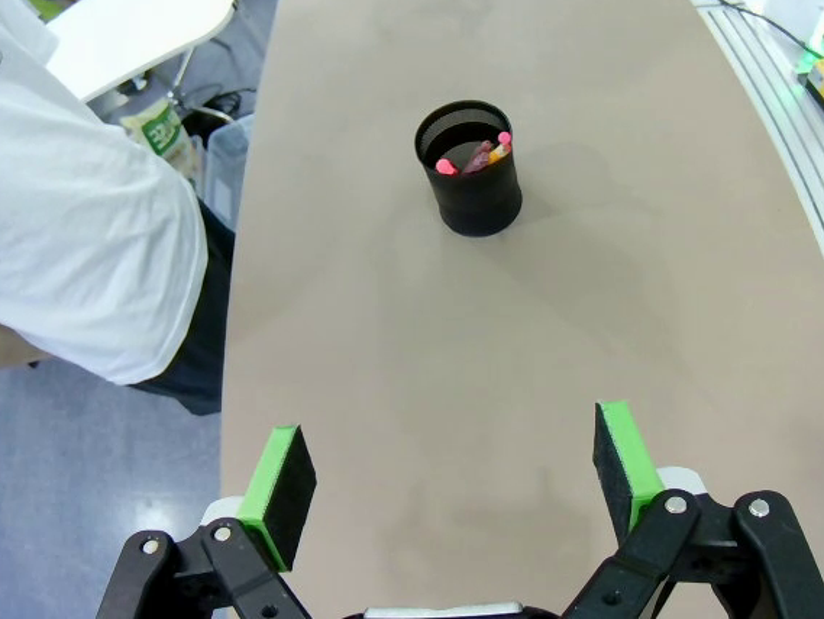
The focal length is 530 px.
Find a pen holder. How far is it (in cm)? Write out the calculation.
Pixel: (478, 202)
Opposite edges: (457, 102), (479, 235)
Size in the image = √((479 − 457)² + (235 − 102)²) = 135 px
Actual size ≈ 12.4 cm
Depth = focal length × actual size ÷ size in the image = 530 × 12.4 ÷ 135 = 48.7 cm
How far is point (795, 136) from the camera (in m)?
0.613
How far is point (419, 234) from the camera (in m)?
0.512
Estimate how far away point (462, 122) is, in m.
0.457
